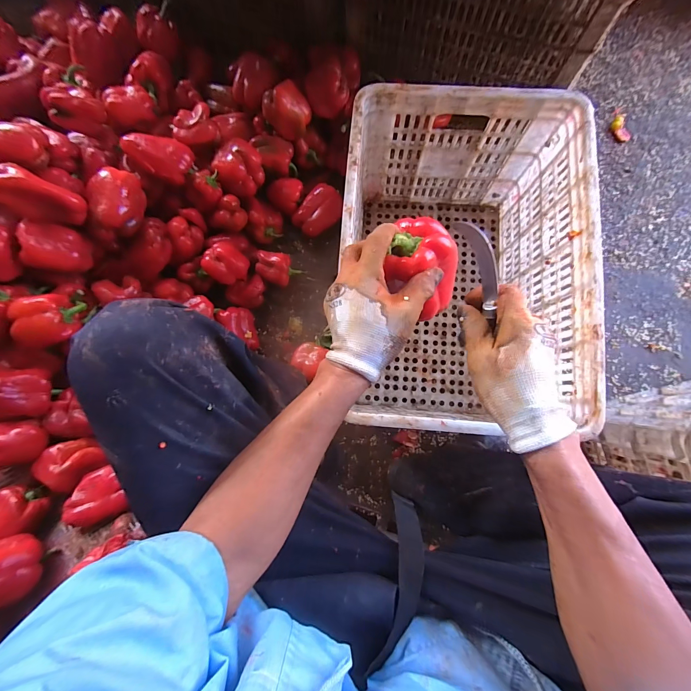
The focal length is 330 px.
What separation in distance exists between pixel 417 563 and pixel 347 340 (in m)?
0.25

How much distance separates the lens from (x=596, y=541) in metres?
0.26

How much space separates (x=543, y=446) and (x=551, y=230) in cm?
41.7

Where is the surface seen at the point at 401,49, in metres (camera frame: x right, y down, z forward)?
(0.118, -0.620, 0.687)

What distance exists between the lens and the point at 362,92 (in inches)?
19.43

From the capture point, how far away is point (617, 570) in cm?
24.6

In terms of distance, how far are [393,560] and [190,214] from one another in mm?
691

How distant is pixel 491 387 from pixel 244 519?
24.7cm

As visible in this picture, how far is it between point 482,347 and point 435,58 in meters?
0.70

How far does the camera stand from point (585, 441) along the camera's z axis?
457 mm

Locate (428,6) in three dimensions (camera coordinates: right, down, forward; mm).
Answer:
(152, -621, 602)

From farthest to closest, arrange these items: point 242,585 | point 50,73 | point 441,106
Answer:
point 50,73
point 441,106
point 242,585

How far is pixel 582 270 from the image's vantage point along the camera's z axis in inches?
18.18

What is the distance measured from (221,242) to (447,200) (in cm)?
48.2

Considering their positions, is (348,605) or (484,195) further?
(484,195)

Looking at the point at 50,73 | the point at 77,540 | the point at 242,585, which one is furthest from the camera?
the point at 50,73

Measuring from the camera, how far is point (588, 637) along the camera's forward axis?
0.27 m

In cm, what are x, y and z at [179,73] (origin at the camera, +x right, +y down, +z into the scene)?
(-39.9, -65.3, 79.0)

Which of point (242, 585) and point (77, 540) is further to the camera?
point (77, 540)

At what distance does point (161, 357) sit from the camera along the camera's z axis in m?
0.28

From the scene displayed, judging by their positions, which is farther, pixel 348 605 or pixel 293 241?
pixel 293 241

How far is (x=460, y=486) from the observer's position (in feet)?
1.77

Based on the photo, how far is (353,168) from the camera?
47.7 centimetres
